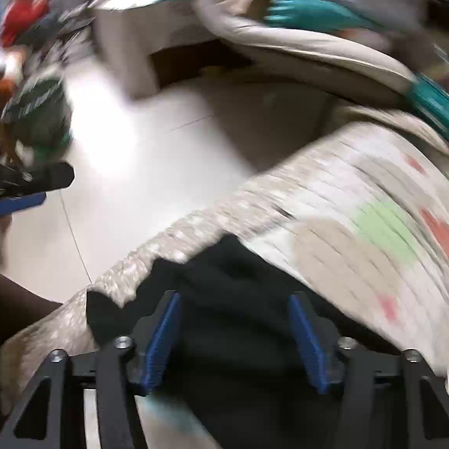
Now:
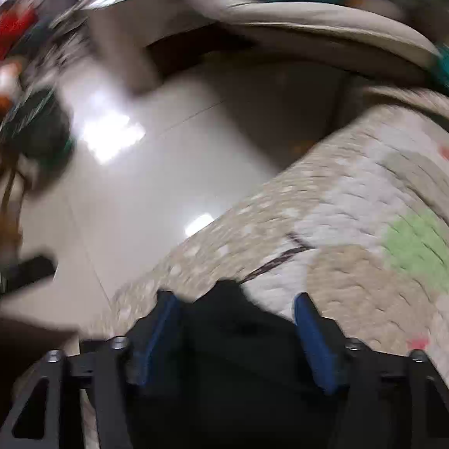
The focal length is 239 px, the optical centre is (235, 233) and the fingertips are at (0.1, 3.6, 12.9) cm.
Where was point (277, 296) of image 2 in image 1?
[271, 252]
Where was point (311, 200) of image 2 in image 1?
[295, 187]
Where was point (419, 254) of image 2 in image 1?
[386, 234]
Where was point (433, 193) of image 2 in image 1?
[398, 191]
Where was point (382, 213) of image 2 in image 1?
[355, 201]
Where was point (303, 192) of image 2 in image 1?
[288, 181]
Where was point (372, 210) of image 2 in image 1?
[346, 197]
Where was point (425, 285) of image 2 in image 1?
[392, 259]
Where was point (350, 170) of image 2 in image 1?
[328, 168]
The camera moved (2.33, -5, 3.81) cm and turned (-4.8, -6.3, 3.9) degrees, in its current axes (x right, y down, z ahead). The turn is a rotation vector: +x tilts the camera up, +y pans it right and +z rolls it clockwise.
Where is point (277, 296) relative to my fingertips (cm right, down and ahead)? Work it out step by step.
In image 1: (271, 252)
Lens distortion: small
Corrected for the turn = (271, 252) rotated by (4.8, 6.3, -3.9) degrees = (299, 229)
Shift in y = 229 − 296 = -67 px
Pixels from centre = 229 − 233 = -4 px
Depth = (focal length × move down − pixels from centre × move ahead) / shift = (239 × (-5) − (-4) × 3.81) / (-67) = (-1195 − (-15.24)) / (-67) = -1179.76 / (-67) = 17.6 cm
Right of the camera ≈ 3.2 cm
Down from the camera ≈ 4.8 cm
From the fingertips = (right, down, depth) − fingertips = (3.2, 4.8, 17.6) − (0.1, 3.6, 12.9) = (3.1, 1.2, 4.7) cm
Would closing now pinch that exact spot? no
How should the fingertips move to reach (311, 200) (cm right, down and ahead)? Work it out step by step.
In image 1: (295, 187)
Lens distortion: small
Corrected for the turn = (295, 187) rotated by (4.8, 6.3, -3.9) degrees = (321, 159)
Shift in y = 159 − 200 = -41 px
Pixels from centre = 159 − 233 = -74 px
Depth = (focal length × move down − pixels from centre × move ahead) / shift = (239 × (-5) − (-74) × 3.81) / (-41) = (-1195 − (-281.94)) / (-41) = -913.06 / (-41) = 22.3 cm
Right of the camera ≈ 7.5 cm
Down from the camera ≈ -3.2 cm
From the fingertips = (right, down, depth) − fingertips = (7.5, -3.2, 22.3) − (0.1, 3.6, 12.9) = (7.4, -6.8, 9.4) cm
Would closing now pinch that exact spot? no
